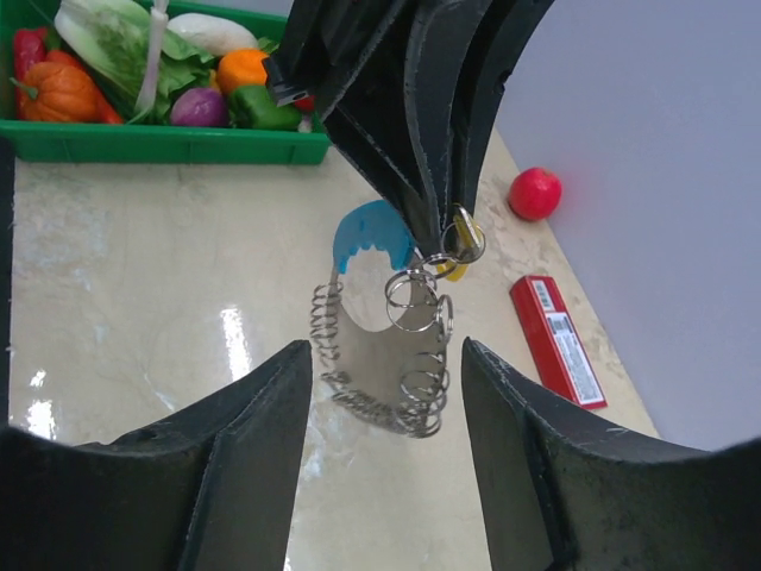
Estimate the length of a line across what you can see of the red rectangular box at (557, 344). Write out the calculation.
True span ≈ 6.2 cm
Opposite edges: (532, 355), (577, 336)
Span in pixels = √((577 - 532)² + (355 - 336)²) = 49 px
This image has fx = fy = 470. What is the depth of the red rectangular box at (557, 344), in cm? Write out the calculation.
Distance = focal length · true span / span in pixels = 470 · 6.2 / 49 = 59.5 cm
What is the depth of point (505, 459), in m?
0.10
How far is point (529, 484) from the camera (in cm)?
8.0
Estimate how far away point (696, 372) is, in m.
0.57
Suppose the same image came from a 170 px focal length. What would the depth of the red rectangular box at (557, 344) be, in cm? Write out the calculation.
Distance = focal length · true span / span in pixels = 170 · 6.2 / 49 = 21.5 cm
